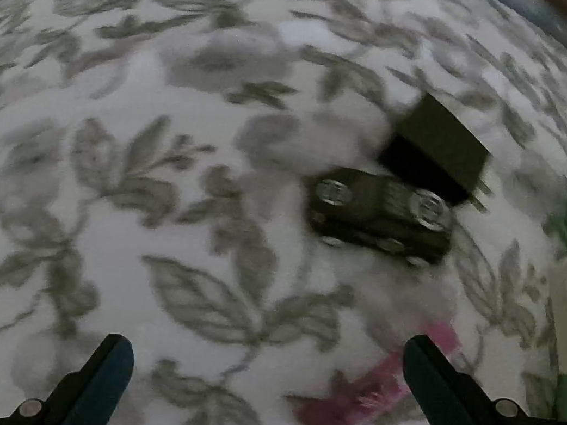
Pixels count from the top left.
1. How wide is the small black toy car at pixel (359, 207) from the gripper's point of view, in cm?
approximately 3.2 cm
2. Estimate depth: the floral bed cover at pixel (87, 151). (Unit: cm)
approximately 15.5 cm
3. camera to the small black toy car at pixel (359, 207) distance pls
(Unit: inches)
approximately 5.3 in
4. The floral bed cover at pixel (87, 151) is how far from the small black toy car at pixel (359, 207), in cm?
approximately 13.9 cm
